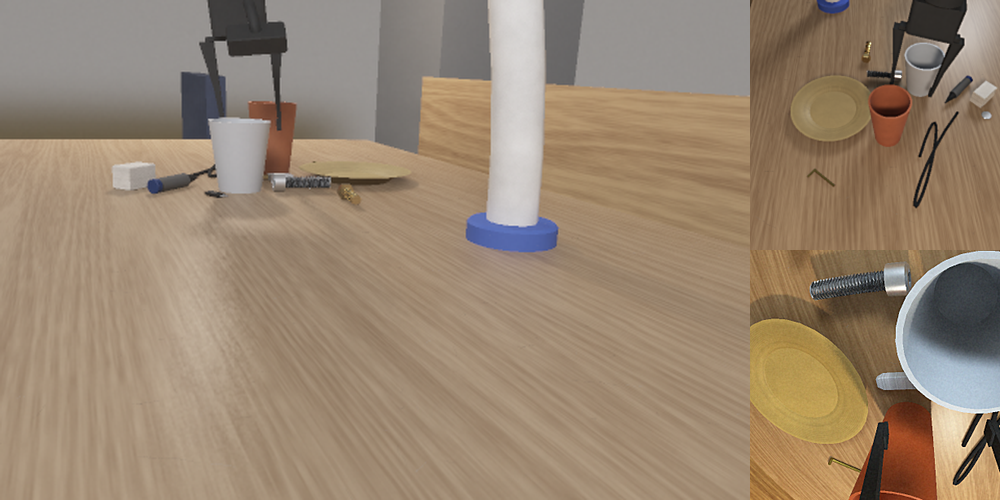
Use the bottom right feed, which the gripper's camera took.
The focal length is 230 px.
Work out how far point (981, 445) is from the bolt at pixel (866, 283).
0.211 m

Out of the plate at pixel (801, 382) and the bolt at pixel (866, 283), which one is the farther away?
the plate

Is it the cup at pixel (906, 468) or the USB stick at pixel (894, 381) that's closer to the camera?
the cup

